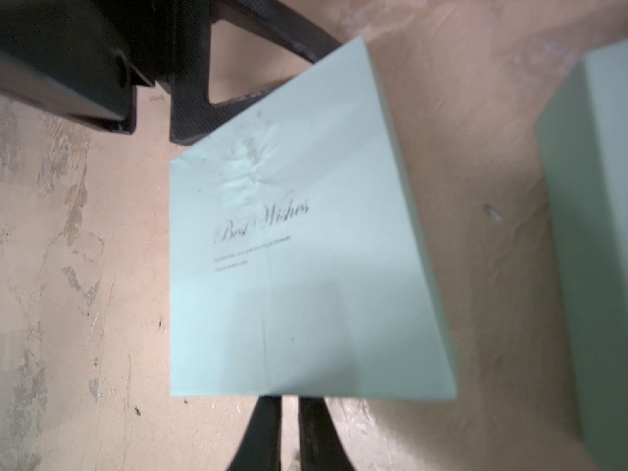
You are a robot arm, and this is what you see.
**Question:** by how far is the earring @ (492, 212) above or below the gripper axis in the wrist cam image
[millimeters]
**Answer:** Up 53 millimetres

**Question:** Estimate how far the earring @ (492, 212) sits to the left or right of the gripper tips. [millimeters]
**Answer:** Right 69 millimetres

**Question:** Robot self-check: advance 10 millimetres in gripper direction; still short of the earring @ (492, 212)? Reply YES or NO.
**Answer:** YES

